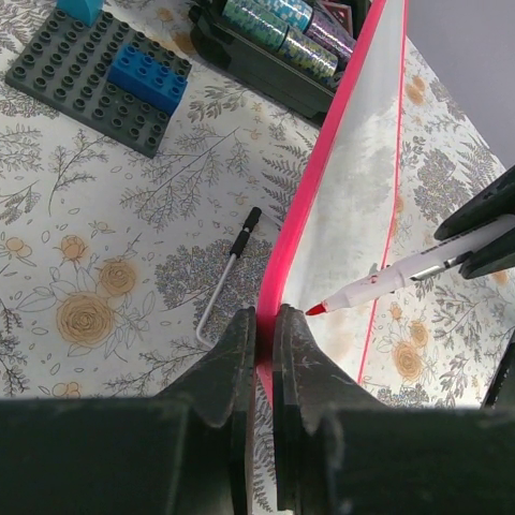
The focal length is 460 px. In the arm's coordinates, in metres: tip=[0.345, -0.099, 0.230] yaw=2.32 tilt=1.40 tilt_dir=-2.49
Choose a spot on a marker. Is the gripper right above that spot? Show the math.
Marker: pixel (444, 256)
Going straight down, the gripper lands at: (111, 419)
Error right in the picture ≈ 0.052 m
Error up in the picture ≈ 0.023 m
Picture right, in the arm's axes = (cos(yaw), sin(yaw)) = (cos(2.32), sin(2.32)) = (-0.681, 0.732)
Picture up, in the arm's axes = (-sin(yaw), cos(yaw)) = (-0.732, -0.681)
Move = error right × picture right + error up × picture up = 0.052 × (-0.681, 0.732) + 0.023 × (-0.732, -0.681) = (-0.052, 0.022) m
Target = tip + move = (0.345, -0.099) + (-0.052, 0.022) = (0.293, -0.077) m
Distance to move = √((-0.052)² + 0.022²) = 0.056 m
Lined up (within 0.02 m)? 0.056 ≥ 0.02, so no
